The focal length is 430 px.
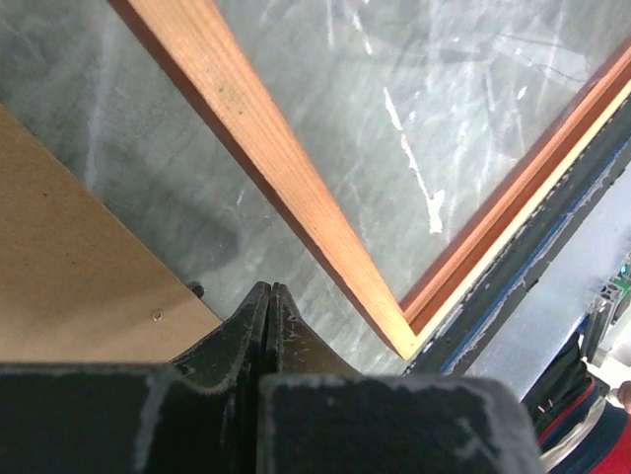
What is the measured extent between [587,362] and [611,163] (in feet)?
2.70

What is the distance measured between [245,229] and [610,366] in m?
1.17

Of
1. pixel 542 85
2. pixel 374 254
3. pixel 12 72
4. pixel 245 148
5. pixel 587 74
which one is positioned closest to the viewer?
pixel 12 72

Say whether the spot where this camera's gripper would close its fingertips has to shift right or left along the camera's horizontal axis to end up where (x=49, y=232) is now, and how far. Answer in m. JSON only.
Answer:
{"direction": "left", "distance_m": 0.055}

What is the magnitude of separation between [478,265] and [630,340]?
0.90 metres

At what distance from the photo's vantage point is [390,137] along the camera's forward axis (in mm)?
186

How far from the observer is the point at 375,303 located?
213mm

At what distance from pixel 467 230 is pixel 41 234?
0.781 ft

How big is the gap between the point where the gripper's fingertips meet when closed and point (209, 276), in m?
0.03

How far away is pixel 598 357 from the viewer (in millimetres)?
1018

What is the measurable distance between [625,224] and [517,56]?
0.53m

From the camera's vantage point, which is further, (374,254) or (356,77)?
(374,254)

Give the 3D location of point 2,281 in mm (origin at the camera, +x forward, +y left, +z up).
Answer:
(106, 82, -12)

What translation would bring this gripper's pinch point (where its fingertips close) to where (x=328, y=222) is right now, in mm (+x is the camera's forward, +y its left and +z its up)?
(9, -20, 24)

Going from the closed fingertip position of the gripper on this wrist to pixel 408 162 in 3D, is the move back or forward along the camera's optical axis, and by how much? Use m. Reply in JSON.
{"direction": "forward", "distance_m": 0.055}

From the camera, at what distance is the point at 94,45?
0.10 m

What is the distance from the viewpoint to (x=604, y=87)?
1.010 feet

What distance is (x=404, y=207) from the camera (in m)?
0.22

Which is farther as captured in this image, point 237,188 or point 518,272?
point 518,272

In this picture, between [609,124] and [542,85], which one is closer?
[542,85]

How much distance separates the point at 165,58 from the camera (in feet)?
0.33

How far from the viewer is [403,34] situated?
0.16 metres

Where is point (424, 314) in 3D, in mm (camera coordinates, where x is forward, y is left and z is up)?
(274, -69, -49)

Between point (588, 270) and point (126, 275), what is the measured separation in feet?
2.13

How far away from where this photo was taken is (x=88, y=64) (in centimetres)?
9.8

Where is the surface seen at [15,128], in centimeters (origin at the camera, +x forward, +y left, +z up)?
(9.3, 6.9, 2.5)

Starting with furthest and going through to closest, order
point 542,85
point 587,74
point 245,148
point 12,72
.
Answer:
1. point 587,74
2. point 542,85
3. point 245,148
4. point 12,72
